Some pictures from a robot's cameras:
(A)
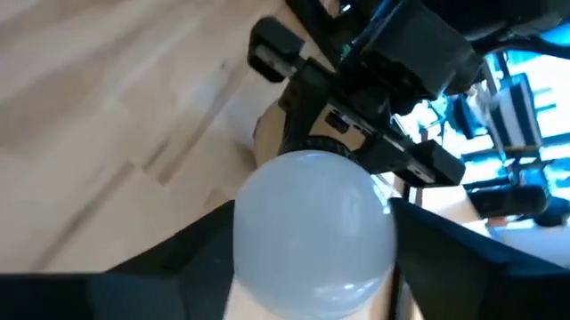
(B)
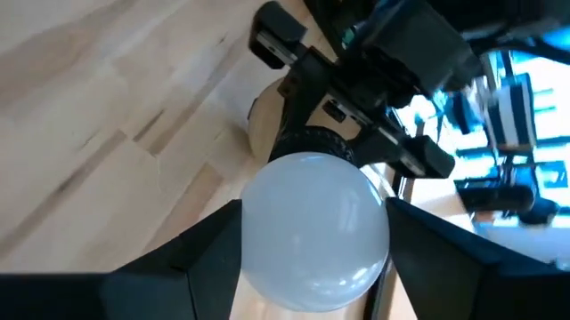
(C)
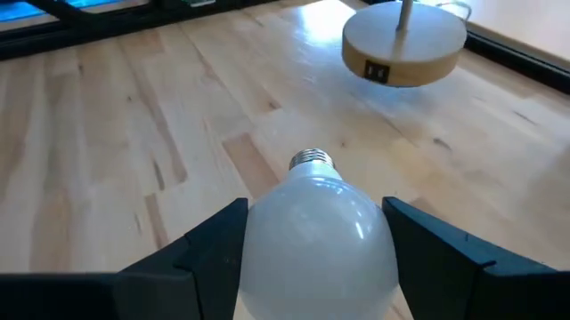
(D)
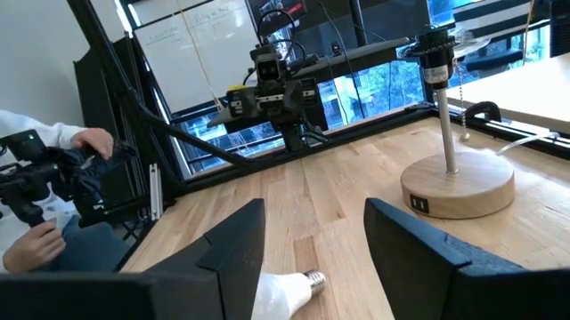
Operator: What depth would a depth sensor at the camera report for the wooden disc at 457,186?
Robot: 36.8 centimeters
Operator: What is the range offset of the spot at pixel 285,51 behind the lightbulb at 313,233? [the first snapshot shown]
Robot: 11.1 centimeters
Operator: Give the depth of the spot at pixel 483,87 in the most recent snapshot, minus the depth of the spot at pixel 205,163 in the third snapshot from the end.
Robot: 58.7 centimeters
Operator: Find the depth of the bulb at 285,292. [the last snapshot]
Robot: 27.2 centimeters
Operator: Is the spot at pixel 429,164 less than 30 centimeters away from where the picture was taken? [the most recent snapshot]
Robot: no
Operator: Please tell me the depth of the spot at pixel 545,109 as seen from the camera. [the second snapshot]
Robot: 310.0 centimeters
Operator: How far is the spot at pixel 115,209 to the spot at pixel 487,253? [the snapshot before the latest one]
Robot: 27.6 centimeters
